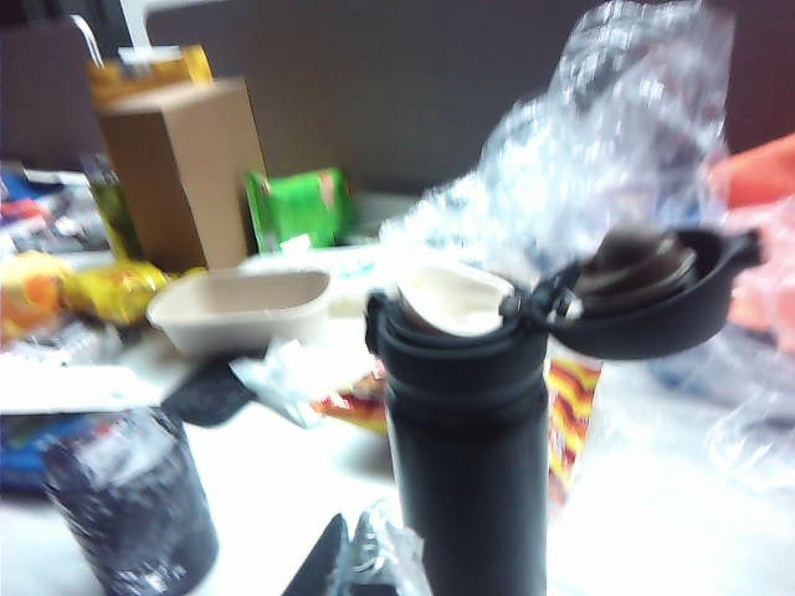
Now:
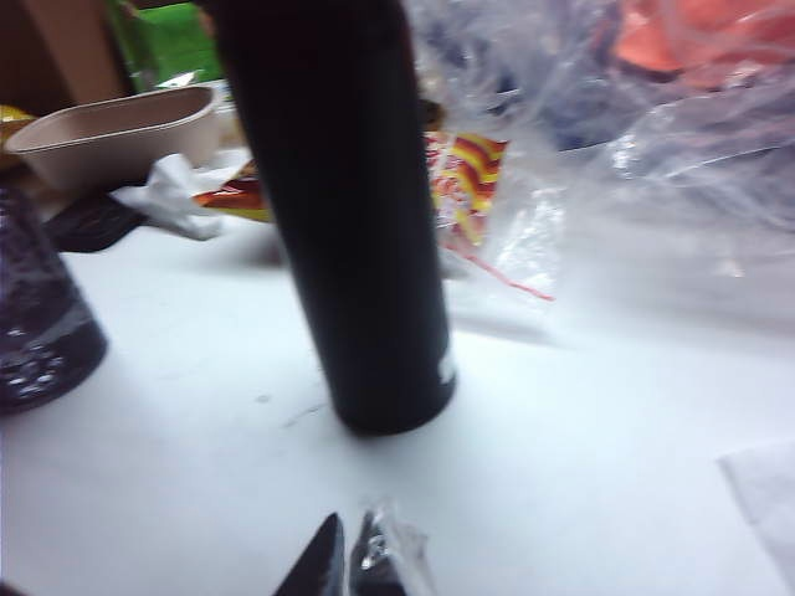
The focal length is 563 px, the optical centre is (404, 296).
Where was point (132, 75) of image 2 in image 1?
[257, 236]
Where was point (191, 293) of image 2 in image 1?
[295, 495]
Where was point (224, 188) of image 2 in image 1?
[340, 398]
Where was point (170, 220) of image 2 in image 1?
[281, 404]
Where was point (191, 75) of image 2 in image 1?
[307, 237]
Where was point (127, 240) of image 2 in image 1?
[240, 415]
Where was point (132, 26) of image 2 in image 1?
[263, 199]
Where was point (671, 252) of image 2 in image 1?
[767, 530]
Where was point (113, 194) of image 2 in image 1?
[233, 367]
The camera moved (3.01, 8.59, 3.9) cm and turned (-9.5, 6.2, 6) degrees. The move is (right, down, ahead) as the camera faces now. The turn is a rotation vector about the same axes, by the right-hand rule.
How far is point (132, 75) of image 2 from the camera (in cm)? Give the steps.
Match in image 1: (257, 236)
Lens distortion: small
With the camera's turn undone = (257, 236) rotated by (9.5, -6.2, -6) degrees = (173, 155)
Parallax in y = 155 - 75 = 80 px
Pixels from centre = 155 - 296 = -141 px
Depth = (focal length * move down - pixels from centre * move ahead) / parallax = (563 * 8.59 - (-141) * 3.9) / 80 = (4836.17 - (-549.9)) / 80 = 5386.07 / 80 = 67.3 cm
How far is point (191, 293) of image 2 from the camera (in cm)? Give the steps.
Match in image 1: (295, 495)
Lens distortion: small
With the camera's turn undone = (295, 495) rotated by (9.5, -6.2, -6) degrees = (253, 412)
Parallax in y = 412 - 293 = 119 px
Pixels from centre = 412 - 296 = 116 px
Depth = (focal length * move down - pixels from centre * move ahead) / parallax = (563 * 8.59 - 116 * 3.9) / 119 = (4836.17 - 452.4) / 119 = 4383.77 / 119 = 36.8 cm
